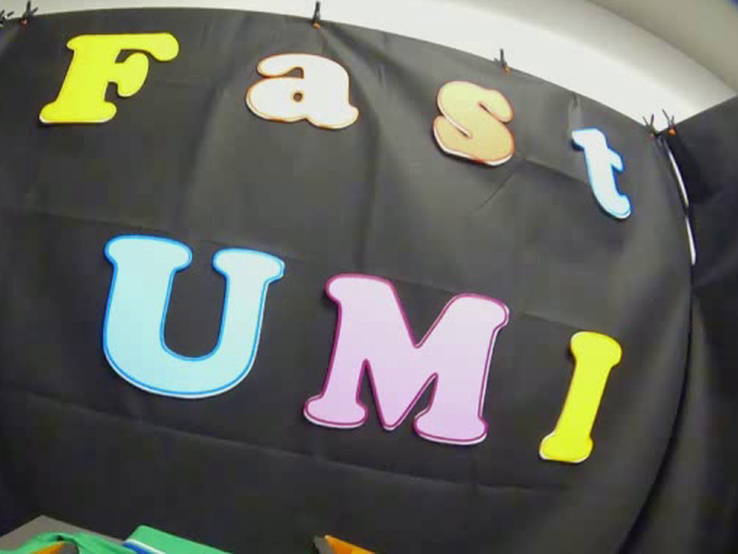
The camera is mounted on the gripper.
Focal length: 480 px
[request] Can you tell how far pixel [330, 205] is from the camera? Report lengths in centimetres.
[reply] 110.2 cm.
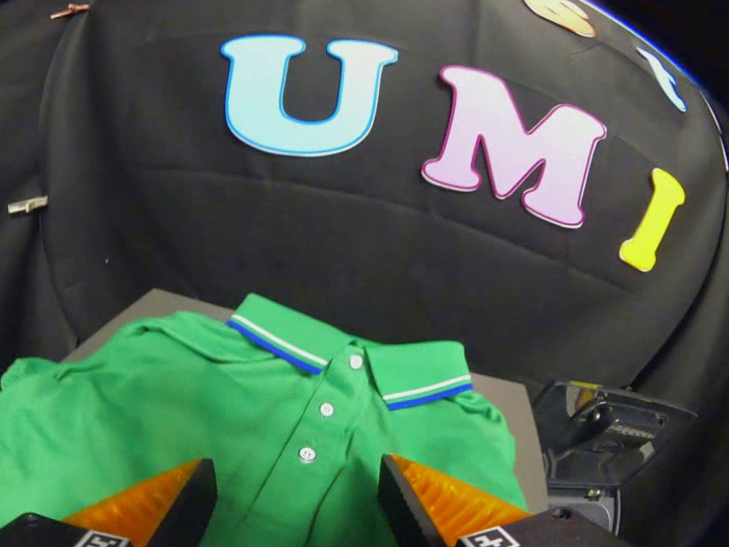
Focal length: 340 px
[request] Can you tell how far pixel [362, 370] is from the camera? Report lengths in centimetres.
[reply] 28.3 cm.
